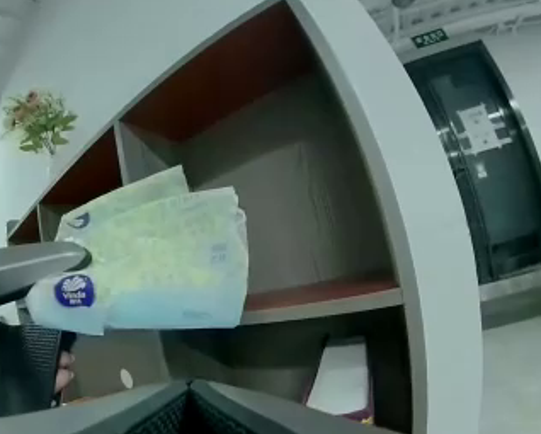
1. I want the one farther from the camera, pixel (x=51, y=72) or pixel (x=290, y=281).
Pixel (x=51, y=72)
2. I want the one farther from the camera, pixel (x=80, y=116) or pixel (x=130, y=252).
Pixel (x=80, y=116)
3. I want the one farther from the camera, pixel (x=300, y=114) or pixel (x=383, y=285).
Pixel (x=300, y=114)
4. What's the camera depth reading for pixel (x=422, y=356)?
164mm
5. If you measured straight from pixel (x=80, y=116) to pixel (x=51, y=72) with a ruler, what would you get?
391mm
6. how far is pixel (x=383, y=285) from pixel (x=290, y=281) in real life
153mm
